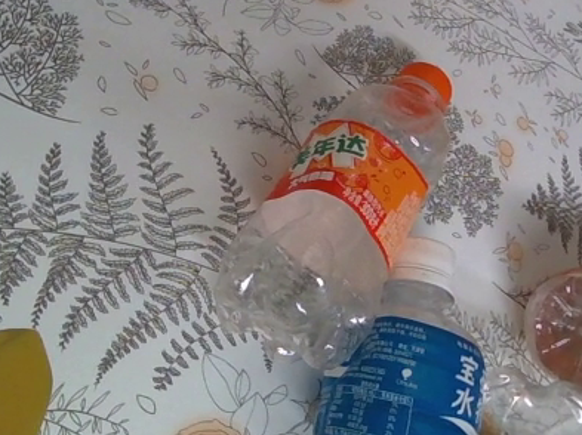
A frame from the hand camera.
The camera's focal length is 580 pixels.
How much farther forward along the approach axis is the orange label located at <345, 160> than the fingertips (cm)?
12.9 centimetres forward.
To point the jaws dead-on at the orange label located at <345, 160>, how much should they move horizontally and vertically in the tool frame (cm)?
0.6 centimetres right, 3.2 centimetres down.
